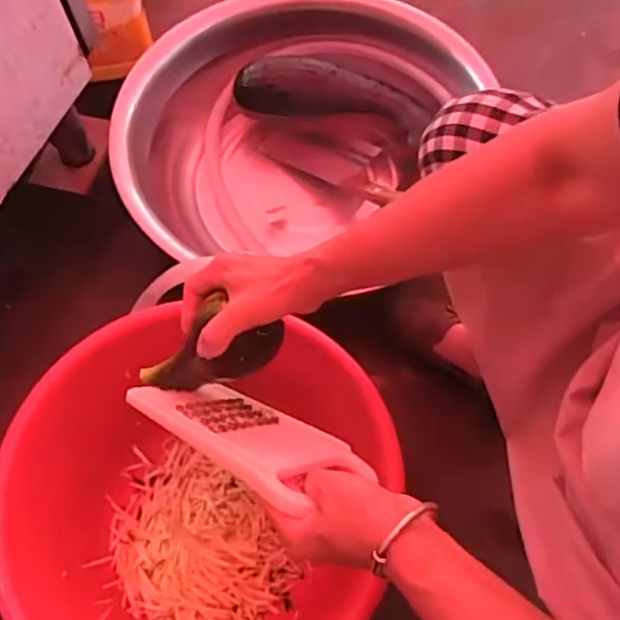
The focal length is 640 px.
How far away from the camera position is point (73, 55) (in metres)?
0.925

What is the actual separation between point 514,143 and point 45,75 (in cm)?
71.6

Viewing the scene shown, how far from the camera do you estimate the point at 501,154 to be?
1.442 feet

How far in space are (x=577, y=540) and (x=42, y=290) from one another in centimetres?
83.3

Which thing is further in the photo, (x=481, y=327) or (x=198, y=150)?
(x=198, y=150)

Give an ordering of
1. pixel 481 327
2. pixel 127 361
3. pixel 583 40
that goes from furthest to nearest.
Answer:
pixel 583 40 > pixel 127 361 > pixel 481 327

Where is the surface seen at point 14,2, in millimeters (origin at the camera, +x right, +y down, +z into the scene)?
(-363, -378, 787)

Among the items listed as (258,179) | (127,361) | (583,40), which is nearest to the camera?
(127,361)

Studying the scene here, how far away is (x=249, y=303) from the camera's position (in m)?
0.531

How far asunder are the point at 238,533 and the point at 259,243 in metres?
0.433

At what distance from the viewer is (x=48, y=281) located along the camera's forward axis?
1011 mm

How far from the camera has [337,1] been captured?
1055 mm

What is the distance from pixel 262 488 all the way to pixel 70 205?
2.419 feet

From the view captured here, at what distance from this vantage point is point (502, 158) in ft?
1.440

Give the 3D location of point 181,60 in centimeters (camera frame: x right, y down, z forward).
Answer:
(-20.1, -39.3, 100.8)

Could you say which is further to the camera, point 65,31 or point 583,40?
point 583,40

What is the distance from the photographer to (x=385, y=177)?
1.008 m

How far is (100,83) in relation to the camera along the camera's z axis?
1170 mm

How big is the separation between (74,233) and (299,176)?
376mm

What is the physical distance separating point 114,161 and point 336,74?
0.381 meters

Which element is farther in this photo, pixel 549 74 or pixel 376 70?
pixel 549 74

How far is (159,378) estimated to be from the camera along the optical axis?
645mm

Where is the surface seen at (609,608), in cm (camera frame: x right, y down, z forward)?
(20.8, 20.7, 44.4)
